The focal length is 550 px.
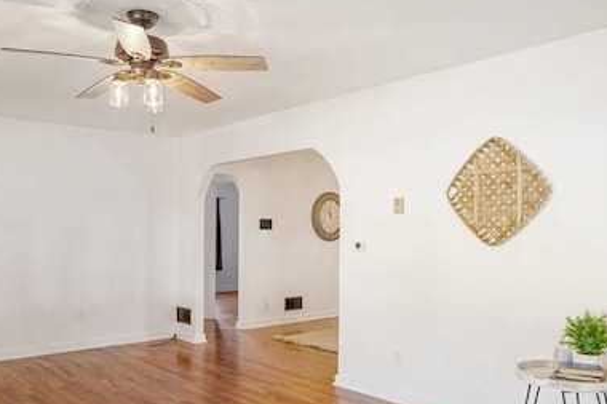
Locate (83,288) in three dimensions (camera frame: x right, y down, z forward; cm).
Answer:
(-249, 98, 610)

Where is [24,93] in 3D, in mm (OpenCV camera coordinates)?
(-2369, -912, 4707)

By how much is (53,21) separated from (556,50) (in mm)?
2937

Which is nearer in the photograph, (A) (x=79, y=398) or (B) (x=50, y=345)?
(A) (x=79, y=398)

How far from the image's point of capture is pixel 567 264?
332 cm

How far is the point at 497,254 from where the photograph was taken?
12.0ft

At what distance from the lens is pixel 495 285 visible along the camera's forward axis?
3.65 metres

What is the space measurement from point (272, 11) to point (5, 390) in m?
3.72

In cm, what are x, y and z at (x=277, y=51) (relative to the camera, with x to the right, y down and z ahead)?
(-17, -95, 360)

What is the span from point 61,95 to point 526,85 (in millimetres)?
3708

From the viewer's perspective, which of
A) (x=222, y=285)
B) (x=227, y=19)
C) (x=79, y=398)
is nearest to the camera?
(x=227, y=19)

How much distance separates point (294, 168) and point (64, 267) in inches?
140

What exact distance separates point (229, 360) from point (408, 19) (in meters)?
3.87

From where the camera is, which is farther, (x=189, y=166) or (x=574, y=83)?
(x=189, y=166)

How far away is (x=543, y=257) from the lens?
3436 millimetres

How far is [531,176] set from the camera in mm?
3520

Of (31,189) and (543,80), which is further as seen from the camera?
(31,189)

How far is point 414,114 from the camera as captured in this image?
166 inches

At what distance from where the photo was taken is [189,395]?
14.2 ft

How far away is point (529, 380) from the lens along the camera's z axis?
281 cm

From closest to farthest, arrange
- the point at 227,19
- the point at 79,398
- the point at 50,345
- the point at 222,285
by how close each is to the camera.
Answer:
the point at 227,19
the point at 79,398
the point at 50,345
the point at 222,285

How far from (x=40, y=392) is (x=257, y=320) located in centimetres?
356

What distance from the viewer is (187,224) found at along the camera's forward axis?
674 centimetres
